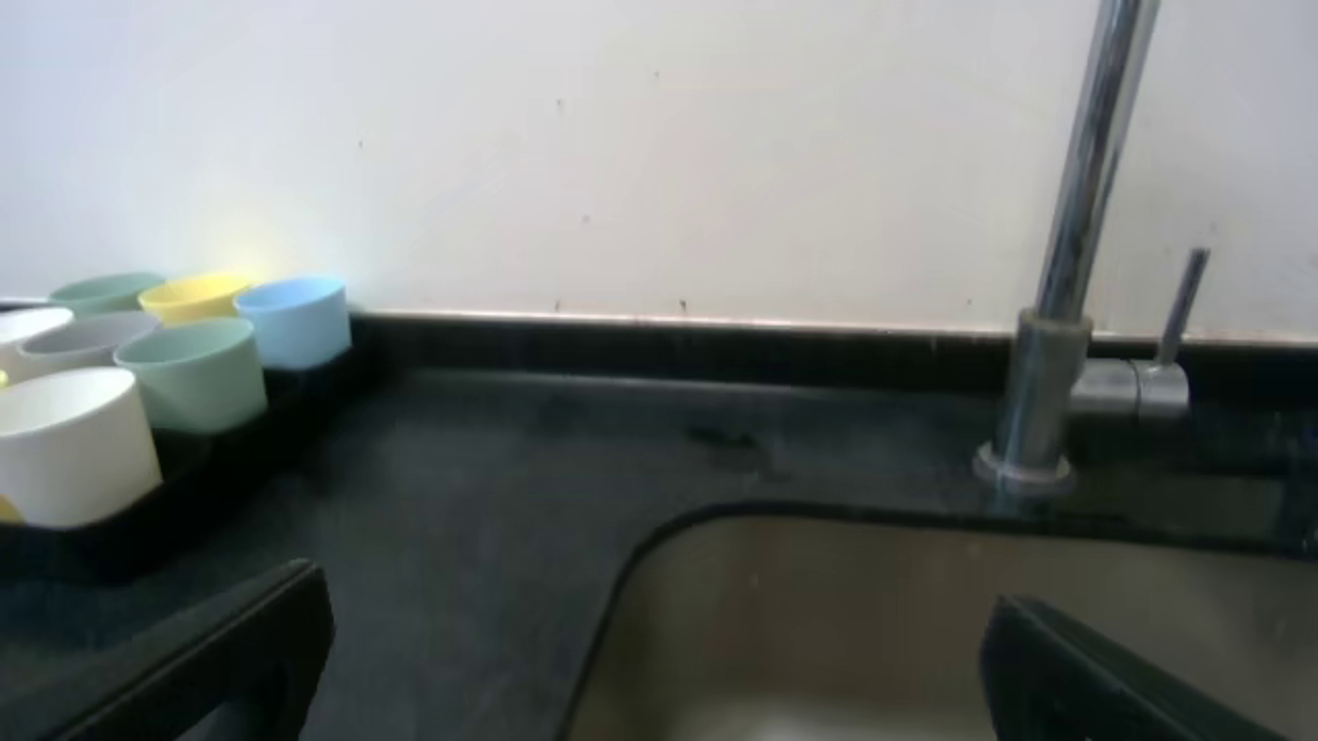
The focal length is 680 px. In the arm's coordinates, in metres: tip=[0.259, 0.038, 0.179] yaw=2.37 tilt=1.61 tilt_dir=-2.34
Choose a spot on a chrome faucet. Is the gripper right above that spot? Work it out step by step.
Chrome faucet: at (1071, 248)
Going straight down, the gripper lands: below the image
Error right in the image: about 0.210 m
Error up in the image: about 0.277 m
Image right, in the arm's axes = (cos(yaw), sin(yaw)) = (cos(2.37), sin(2.37)) = (-0.717, 0.697)
Image up, in the arm's axes = (-sin(yaw), cos(yaw)) = (-0.697, -0.717)
Move = error right * image right + error up * image up = 0.210 * (-0.717, 0.697) + 0.277 * (-0.697, -0.717) = (-0.344, -0.052) m
New position = tip + move = (0.259, 0.038) + (-0.344, -0.052) = (-0.085, -0.014) m
Distance to move = sqrt((-0.344)^2 + (-0.052)^2) = 0.348 m
Lined up (within 0.02 m)? 0.348 >= 0.02, so no
